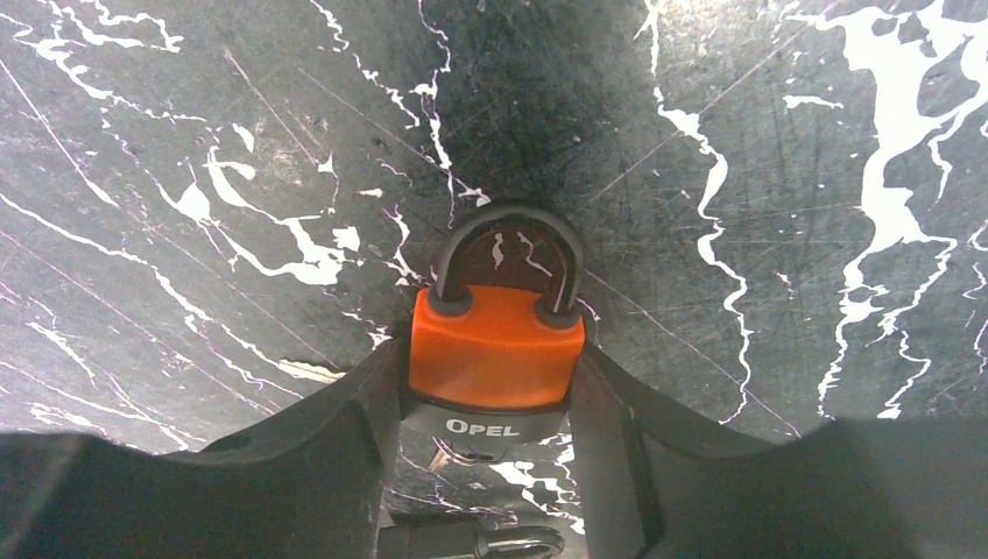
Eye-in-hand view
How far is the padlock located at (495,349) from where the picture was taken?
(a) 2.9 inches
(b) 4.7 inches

b

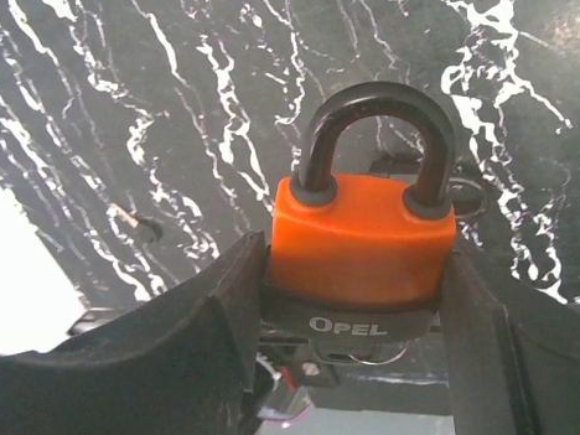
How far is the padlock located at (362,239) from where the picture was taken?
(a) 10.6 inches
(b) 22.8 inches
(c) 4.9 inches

c

